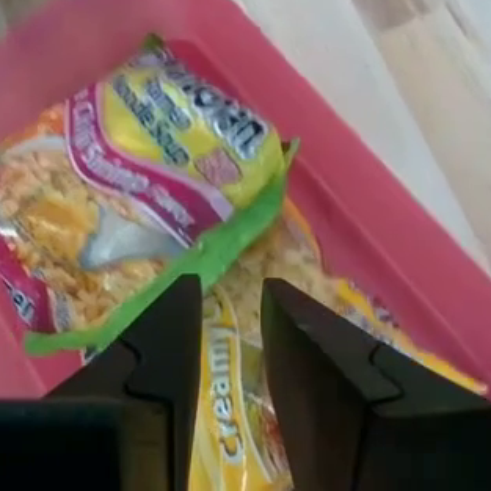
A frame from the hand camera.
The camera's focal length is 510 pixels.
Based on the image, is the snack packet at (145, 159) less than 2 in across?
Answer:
No
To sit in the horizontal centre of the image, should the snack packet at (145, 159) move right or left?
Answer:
Right
